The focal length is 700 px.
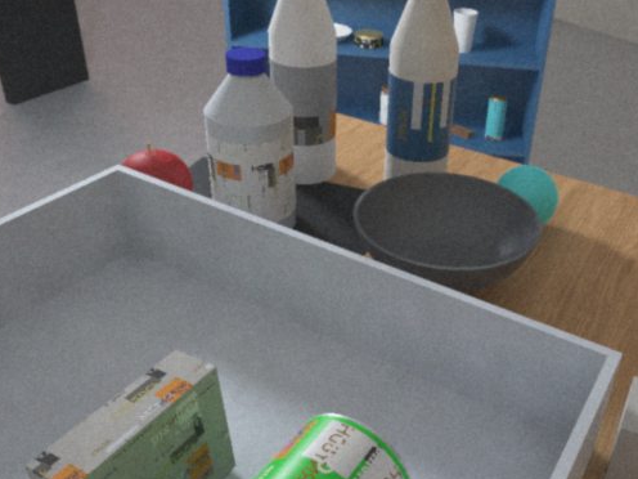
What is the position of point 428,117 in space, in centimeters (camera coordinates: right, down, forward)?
(9.6, -10.6, 60.2)

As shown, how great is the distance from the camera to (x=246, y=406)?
1.419 ft

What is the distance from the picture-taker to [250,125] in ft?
1.756

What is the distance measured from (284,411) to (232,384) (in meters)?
0.041

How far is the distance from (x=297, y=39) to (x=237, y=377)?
29.9 cm

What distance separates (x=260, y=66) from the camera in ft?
1.755

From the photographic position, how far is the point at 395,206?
58.4cm

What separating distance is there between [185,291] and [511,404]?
0.821 ft

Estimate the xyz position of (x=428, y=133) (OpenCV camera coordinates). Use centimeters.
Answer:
(9.7, -9.4, 61.1)

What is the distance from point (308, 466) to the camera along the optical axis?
31.2 cm

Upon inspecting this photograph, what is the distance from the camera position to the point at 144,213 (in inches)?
21.34

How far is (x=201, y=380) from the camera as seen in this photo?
0.351m

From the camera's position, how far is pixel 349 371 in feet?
1.493
